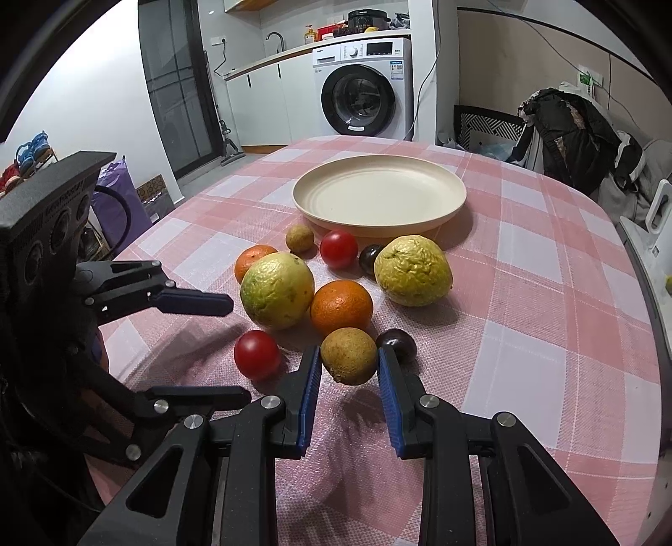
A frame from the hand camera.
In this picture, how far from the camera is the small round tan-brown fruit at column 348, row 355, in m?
0.108
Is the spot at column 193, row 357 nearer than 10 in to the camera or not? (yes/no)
Yes.
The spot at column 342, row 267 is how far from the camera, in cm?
20.8
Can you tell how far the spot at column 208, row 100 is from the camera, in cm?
170.1
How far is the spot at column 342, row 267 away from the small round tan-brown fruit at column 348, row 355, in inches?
4.3
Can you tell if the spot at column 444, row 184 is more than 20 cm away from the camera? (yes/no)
Yes.
